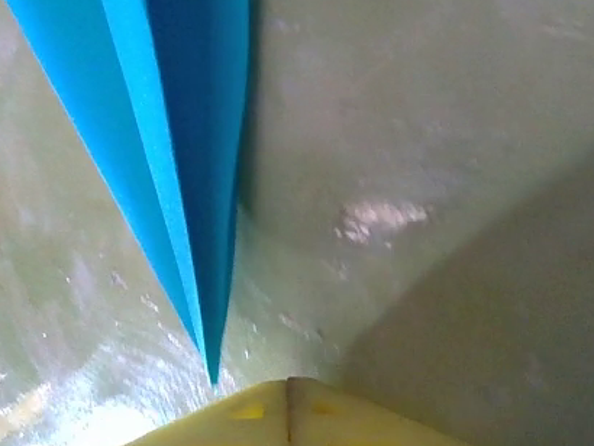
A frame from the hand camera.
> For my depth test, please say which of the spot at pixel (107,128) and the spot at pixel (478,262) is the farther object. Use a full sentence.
Of the spot at pixel (107,128) and the spot at pixel (478,262), the one sitting further away is the spot at pixel (107,128).
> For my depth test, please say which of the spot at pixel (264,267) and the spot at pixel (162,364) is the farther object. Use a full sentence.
Of the spot at pixel (264,267) and the spot at pixel (162,364), the one sitting further away is the spot at pixel (162,364).
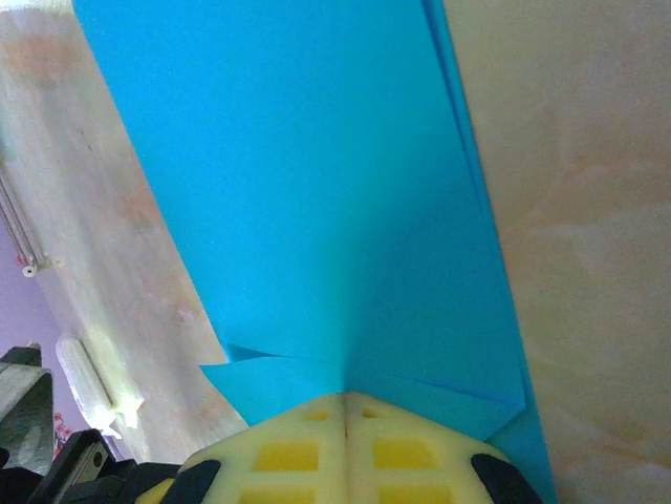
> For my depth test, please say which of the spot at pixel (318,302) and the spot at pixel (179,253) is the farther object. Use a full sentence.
Of the spot at pixel (318,302) and the spot at pixel (179,253), the one sitting further away is the spot at pixel (179,253).
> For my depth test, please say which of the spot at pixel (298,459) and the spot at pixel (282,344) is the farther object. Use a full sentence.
Of the spot at pixel (298,459) and the spot at pixel (282,344), the one sitting further away is the spot at pixel (282,344).
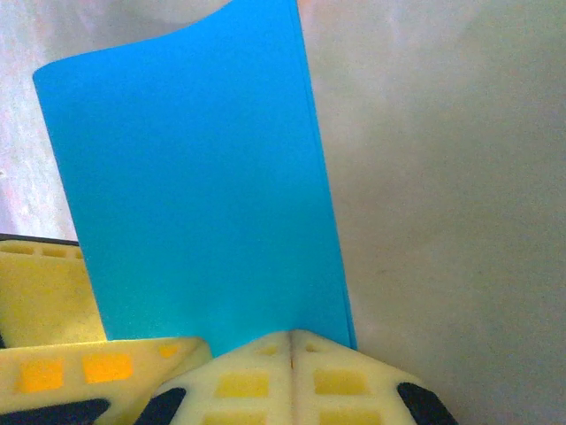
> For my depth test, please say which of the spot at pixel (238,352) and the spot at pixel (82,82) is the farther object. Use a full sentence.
Of the spot at pixel (238,352) and the spot at pixel (82,82), the one sitting further away is the spot at pixel (82,82).
